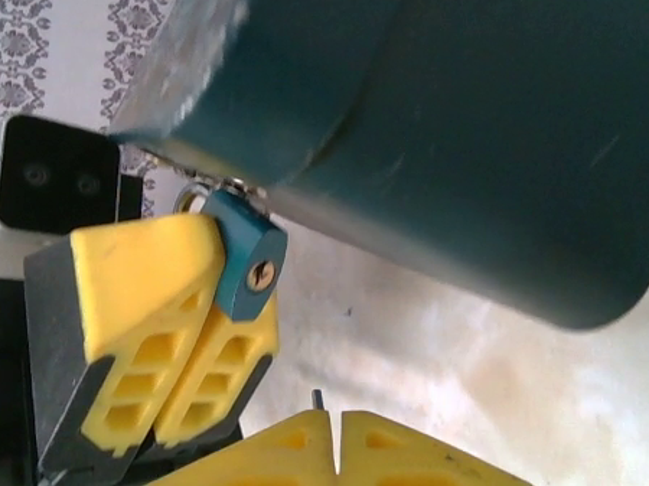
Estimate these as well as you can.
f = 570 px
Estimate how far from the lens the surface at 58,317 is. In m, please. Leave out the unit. 0.141
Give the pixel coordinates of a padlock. 244,253
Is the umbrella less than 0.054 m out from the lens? Can't see any umbrella
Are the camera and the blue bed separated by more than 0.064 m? No blue bed in view
